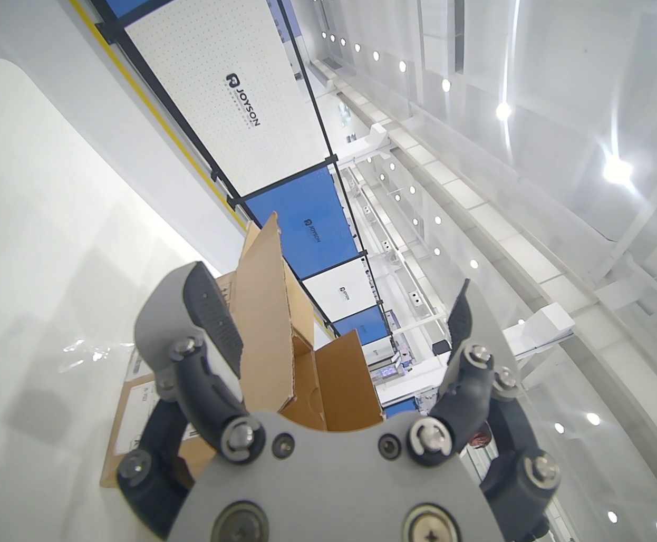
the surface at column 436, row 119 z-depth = 9.6 m
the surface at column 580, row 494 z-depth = 6.5 m
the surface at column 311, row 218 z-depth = 2.9 m
